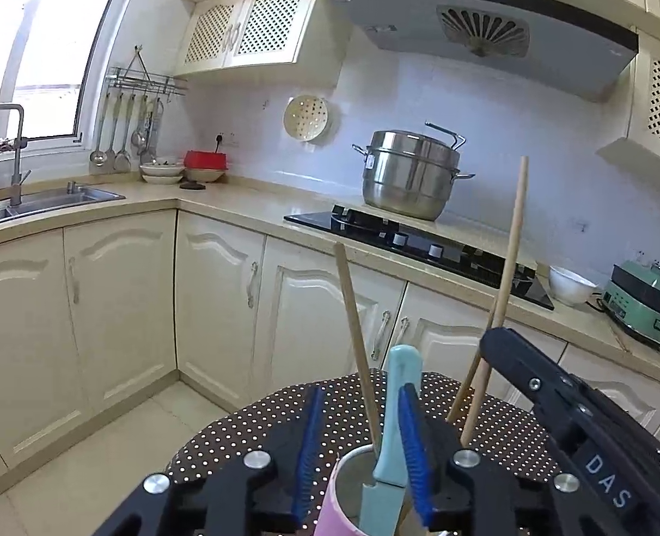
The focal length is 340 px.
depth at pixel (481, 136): 1.07 m.
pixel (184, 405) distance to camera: 1.17 m.
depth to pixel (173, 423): 1.07 m.
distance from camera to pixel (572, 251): 0.99 m.
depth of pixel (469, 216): 1.14 m.
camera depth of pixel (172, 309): 1.16 m.
